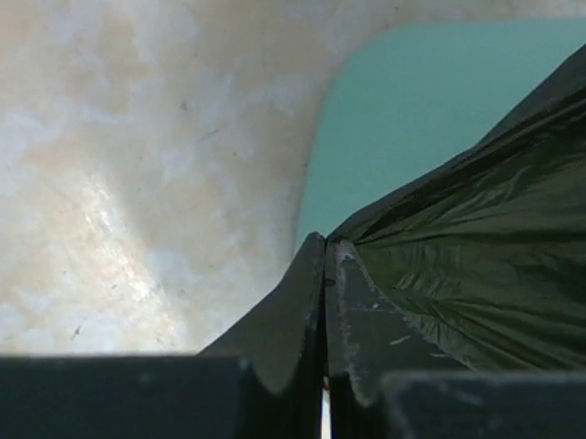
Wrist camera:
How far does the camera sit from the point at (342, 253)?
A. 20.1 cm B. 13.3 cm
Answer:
B.
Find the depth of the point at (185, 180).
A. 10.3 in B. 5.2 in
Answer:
A.
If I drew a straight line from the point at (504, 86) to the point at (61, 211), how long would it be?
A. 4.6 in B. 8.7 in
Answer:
B.
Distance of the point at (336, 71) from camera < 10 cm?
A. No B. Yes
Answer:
A.
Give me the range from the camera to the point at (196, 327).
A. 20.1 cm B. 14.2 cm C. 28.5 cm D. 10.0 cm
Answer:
C.
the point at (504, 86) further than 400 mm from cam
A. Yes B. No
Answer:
B.
